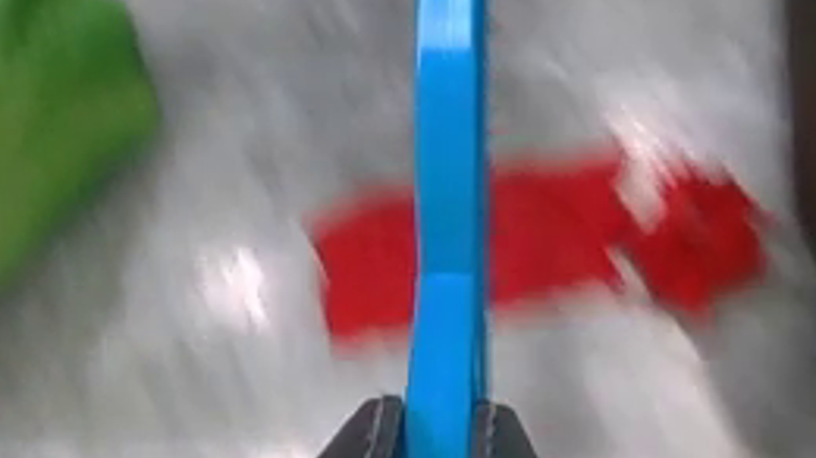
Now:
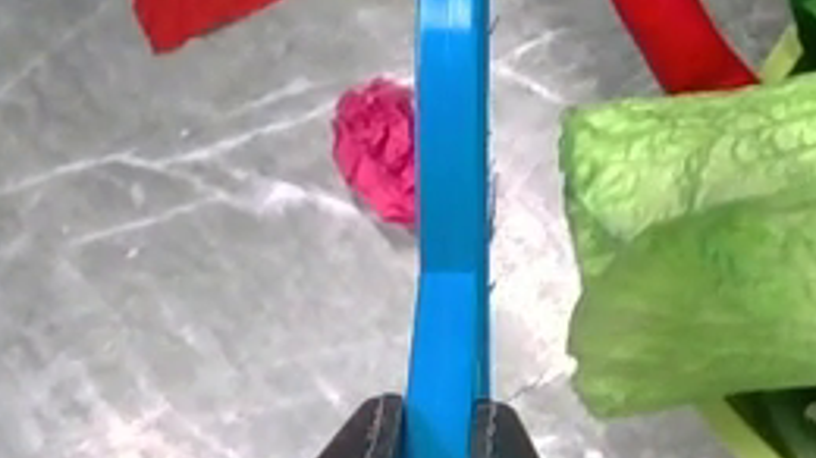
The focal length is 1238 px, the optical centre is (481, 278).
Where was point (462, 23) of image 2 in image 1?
moved
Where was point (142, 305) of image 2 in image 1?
out of view
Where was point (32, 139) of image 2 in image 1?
[165, 406]
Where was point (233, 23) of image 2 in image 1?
hidden
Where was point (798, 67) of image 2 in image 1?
out of view
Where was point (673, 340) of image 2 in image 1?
out of view
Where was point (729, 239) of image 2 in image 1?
out of view
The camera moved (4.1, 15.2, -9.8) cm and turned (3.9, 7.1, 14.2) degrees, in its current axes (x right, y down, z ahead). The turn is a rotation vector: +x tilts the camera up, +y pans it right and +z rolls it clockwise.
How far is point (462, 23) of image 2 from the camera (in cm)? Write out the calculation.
Same point in image 1: it moved, so can't triangulate
Estimated depth ≈ 14.5 cm
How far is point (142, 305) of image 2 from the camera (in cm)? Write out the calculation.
Same point in image 1: out of view, so can't triangulate
Estimated depth ≈ 45.6 cm
